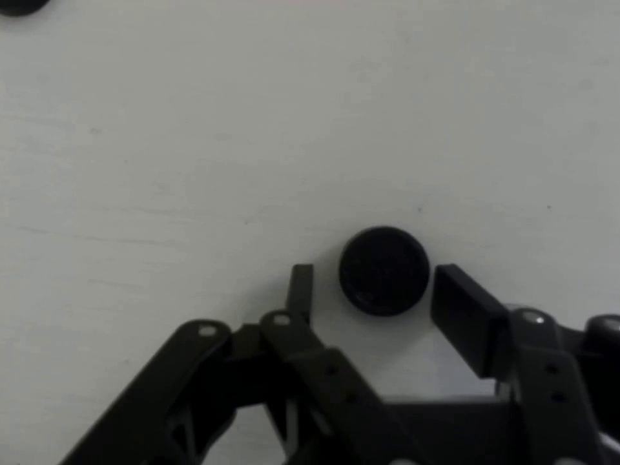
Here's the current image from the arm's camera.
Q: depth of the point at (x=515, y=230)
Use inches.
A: Around 6.8 inches.
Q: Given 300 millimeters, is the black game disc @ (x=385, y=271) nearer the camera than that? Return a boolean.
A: True
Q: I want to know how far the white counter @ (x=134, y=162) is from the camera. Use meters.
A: Around 0.165 meters.
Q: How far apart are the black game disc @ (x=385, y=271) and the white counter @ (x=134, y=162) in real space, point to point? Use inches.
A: Around 3.8 inches.
